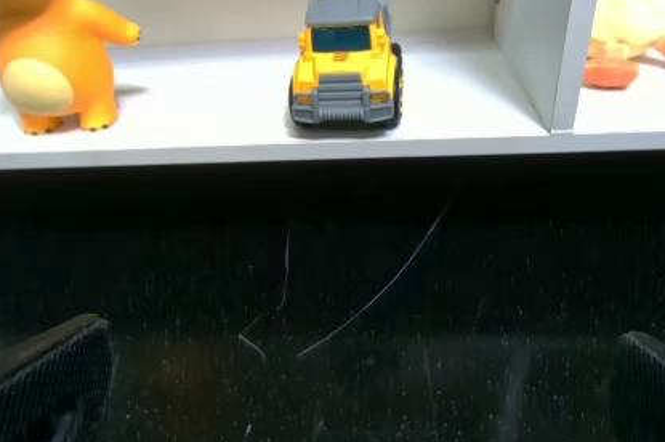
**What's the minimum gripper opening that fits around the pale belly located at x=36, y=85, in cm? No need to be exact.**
I'd say 4 cm.

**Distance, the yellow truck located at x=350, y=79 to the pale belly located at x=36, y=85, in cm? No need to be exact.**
Estimated: 19 cm.

